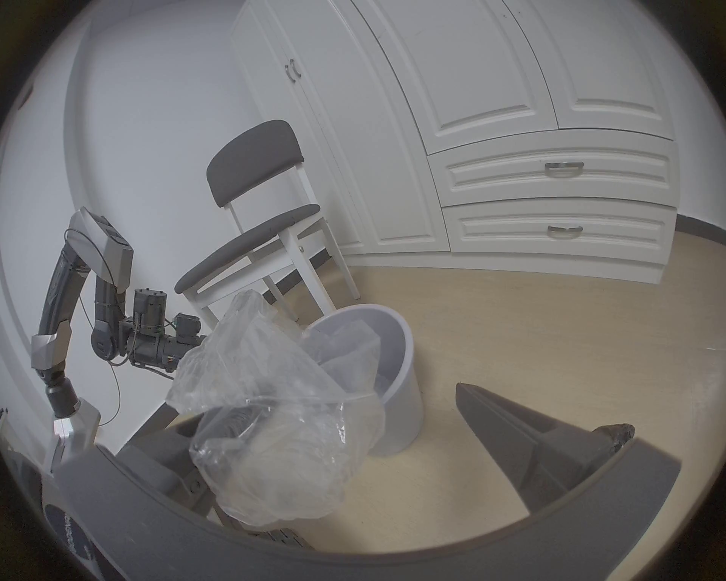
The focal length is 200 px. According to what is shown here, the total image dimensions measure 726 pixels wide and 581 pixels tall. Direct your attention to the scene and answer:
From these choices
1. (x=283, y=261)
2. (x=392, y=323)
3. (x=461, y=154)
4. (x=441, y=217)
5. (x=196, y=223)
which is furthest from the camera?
(x=196, y=223)

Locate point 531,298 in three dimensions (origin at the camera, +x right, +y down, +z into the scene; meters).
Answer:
(0.506, 0.021, 0.476)

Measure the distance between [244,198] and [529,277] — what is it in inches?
55.40

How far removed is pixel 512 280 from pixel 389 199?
552 mm

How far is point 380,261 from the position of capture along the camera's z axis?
1.02 metres

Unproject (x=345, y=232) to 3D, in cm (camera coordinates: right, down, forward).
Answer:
(-9.6, -31.8, 103.6)

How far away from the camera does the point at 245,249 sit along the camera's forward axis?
34.4 centimetres

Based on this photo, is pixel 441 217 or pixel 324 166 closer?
pixel 441 217

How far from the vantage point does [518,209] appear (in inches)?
18.22

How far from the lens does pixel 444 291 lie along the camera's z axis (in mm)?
676

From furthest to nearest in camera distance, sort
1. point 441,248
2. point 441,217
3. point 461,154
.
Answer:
point 441,248 → point 441,217 → point 461,154

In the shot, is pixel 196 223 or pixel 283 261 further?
pixel 196 223

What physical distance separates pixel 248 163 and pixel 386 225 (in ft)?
1.97

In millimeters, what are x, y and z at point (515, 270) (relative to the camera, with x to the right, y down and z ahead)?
(546, -76, 592)

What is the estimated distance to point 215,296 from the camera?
1.344 ft

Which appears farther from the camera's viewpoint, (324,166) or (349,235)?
(349,235)

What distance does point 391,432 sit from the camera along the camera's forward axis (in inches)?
10.13

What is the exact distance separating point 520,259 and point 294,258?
2.307 feet

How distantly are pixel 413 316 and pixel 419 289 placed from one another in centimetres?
14.7

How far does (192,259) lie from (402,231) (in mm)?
1092

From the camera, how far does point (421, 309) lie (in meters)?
0.65

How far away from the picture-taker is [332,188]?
2.904ft

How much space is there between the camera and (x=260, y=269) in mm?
389
